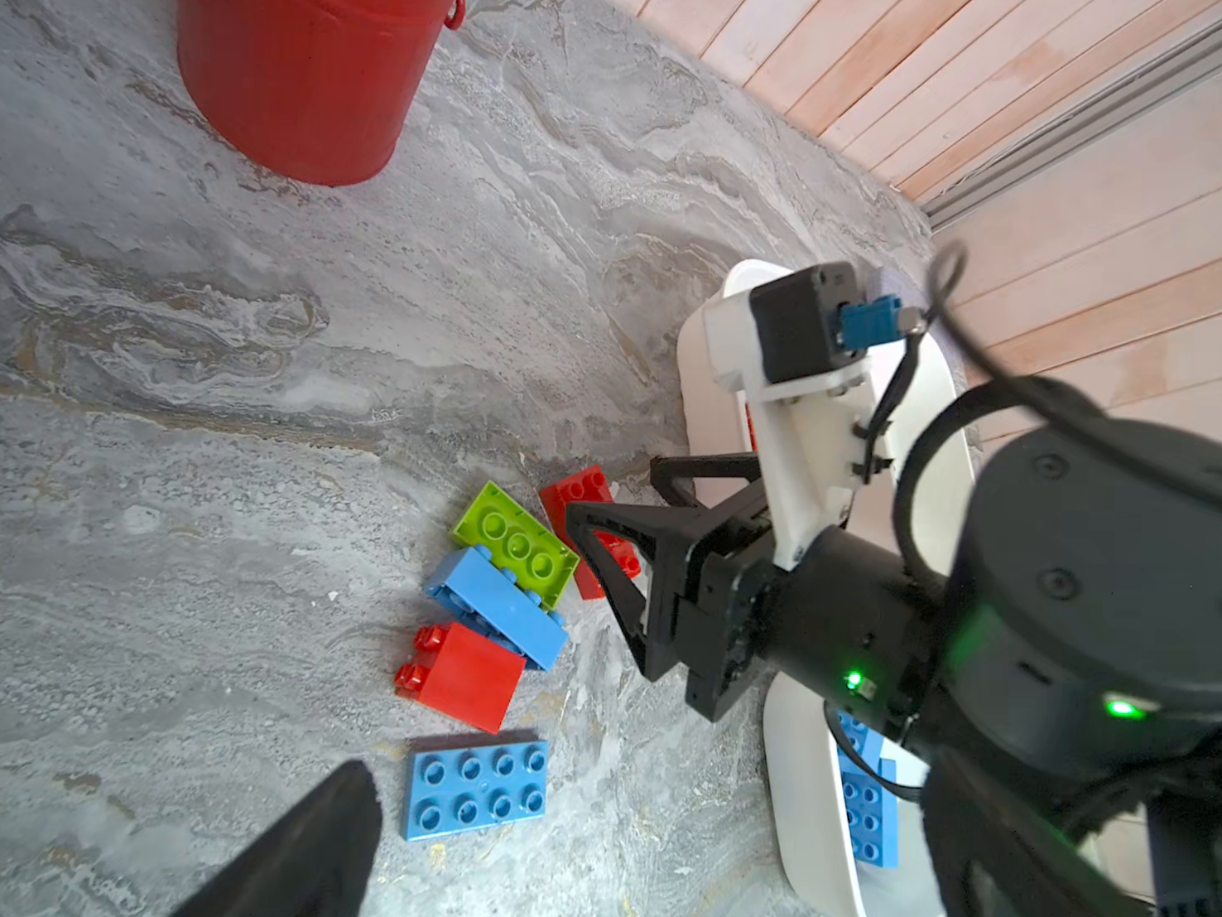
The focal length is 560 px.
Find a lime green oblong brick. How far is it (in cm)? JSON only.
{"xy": [496, 525], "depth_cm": 28.0}
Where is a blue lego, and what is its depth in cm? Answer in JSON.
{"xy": [474, 788], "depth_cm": 24.8}
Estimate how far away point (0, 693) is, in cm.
17.6
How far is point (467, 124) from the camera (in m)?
0.334
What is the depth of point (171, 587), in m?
0.207
